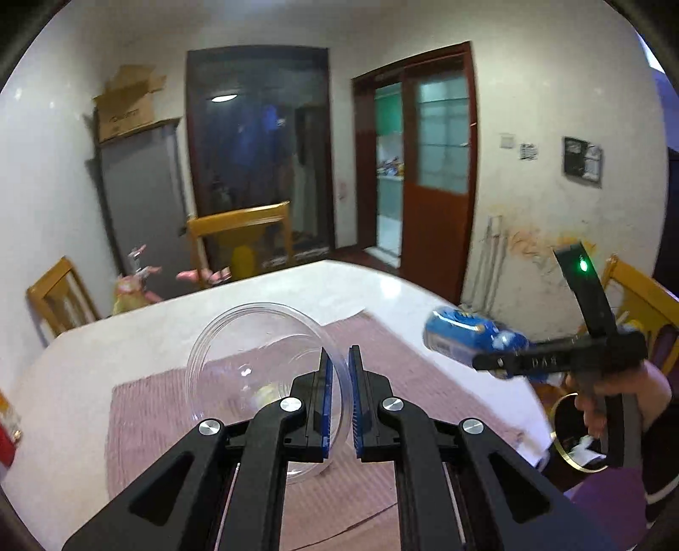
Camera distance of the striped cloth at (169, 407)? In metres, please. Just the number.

0.34

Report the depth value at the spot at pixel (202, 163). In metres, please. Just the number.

2.05

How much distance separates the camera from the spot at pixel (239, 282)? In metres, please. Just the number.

0.77

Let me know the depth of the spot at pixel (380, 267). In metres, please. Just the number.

2.70

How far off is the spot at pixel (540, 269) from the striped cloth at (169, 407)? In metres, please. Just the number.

1.82

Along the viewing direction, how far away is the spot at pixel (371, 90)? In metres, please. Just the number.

2.35

